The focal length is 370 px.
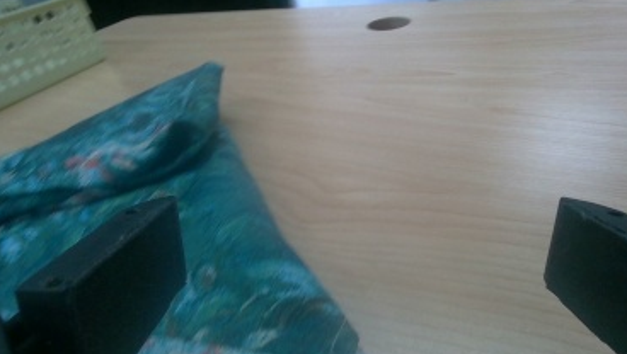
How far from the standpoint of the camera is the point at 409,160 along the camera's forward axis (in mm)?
217

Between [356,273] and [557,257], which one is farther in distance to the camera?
[356,273]

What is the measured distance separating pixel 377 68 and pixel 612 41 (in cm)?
19.0

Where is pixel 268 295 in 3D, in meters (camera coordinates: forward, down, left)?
(0.124, 0.040, 0.015)

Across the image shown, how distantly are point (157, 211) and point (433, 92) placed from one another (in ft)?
0.787

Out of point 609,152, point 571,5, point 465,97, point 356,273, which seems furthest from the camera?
point 571,5

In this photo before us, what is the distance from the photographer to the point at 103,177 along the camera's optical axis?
7.36 inches

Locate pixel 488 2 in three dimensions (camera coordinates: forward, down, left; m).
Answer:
(0.424, -0.203, -0.203)

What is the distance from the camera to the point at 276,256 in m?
0.135

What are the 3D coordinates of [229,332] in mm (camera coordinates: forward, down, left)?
(118, 50, 27)

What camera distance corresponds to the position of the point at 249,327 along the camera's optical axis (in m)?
0.117

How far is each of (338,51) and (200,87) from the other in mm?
179

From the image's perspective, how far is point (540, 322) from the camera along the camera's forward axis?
0.127m

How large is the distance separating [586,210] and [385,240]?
0.333ft

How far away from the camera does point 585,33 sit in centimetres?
31.1

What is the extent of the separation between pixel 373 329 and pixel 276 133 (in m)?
0.167

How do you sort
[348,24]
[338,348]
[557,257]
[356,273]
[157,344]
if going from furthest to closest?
[348,24] → [356,273] → [157,344] → [338,348] → [557,257]

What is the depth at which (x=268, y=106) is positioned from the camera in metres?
0.309

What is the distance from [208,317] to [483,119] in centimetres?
20.1

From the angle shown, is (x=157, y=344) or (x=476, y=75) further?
(x=476, y=75)

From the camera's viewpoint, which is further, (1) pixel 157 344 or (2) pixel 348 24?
(2) pixel 348 24

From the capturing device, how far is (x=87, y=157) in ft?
0.635

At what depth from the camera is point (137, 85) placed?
408 mm
